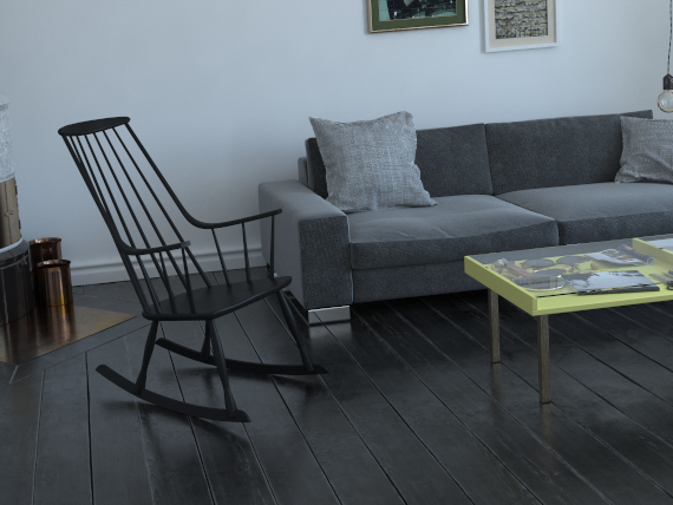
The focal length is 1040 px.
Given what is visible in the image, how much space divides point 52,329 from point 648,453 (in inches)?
104

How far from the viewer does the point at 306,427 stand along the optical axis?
354cm

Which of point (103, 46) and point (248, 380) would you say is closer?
point (248, 380)

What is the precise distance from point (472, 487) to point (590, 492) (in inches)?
12.6

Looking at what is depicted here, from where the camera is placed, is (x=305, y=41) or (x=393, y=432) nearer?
(x=393, y=432)

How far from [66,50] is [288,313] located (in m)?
2.17

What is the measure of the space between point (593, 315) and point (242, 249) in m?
1.92

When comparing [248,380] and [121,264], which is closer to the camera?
[248,380]

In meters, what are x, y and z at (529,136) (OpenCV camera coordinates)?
(1.00, -0.61, 5.49)

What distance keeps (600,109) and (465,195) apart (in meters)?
1.14

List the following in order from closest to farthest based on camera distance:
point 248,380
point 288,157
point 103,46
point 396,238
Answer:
point 248,380
point 396,238
point 103,46
point 288,157

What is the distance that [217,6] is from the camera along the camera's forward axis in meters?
5.33

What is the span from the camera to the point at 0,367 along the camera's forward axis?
4.23m

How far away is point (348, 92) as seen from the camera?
18.4 feet

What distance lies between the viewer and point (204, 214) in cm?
555

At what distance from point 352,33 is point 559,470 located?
9.91ft

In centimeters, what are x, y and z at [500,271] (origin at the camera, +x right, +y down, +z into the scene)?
(185, 21, 1216)

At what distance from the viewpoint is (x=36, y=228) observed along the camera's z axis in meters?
5.34

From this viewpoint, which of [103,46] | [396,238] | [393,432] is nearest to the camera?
[393,432]

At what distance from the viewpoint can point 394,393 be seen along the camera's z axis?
3.80 m

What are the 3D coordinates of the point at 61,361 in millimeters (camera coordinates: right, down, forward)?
(-1137, 454, 4277)

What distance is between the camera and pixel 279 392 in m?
3.87

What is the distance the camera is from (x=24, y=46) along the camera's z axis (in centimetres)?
513
